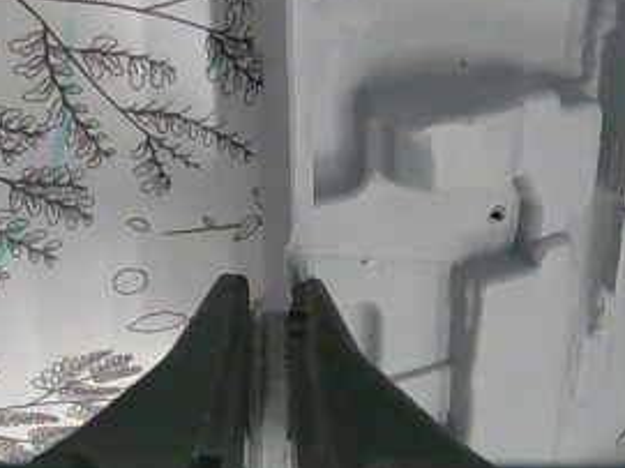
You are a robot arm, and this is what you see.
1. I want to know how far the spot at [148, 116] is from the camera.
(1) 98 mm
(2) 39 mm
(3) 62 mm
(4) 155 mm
4
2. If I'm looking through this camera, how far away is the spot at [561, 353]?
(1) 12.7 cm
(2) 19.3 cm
2
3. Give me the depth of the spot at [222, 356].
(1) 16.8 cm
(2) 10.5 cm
2
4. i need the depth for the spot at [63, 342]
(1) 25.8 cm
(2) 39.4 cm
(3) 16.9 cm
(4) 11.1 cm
3
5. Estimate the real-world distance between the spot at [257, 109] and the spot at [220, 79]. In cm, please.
1.0 cm
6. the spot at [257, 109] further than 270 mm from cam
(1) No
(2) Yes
1
